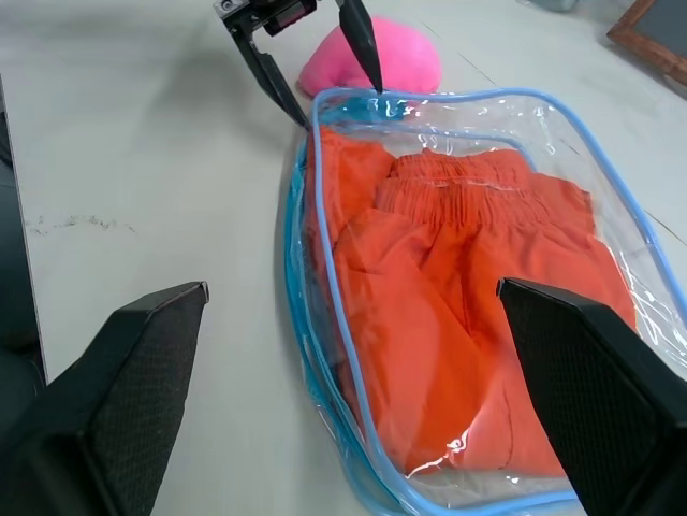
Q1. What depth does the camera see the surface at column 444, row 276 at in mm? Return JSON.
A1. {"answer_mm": 211}

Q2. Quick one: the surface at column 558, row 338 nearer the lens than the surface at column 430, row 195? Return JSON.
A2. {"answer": true}

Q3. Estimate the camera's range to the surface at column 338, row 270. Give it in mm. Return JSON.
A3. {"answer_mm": 198}

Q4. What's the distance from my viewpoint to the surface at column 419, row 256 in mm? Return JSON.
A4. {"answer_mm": 216}

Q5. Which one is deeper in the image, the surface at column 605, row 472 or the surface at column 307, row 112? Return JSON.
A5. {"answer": "surface at column 307, row 112"}

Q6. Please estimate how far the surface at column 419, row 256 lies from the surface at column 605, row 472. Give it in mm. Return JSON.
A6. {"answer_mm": 154}

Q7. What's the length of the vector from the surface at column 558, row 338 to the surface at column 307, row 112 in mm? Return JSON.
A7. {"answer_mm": 272}

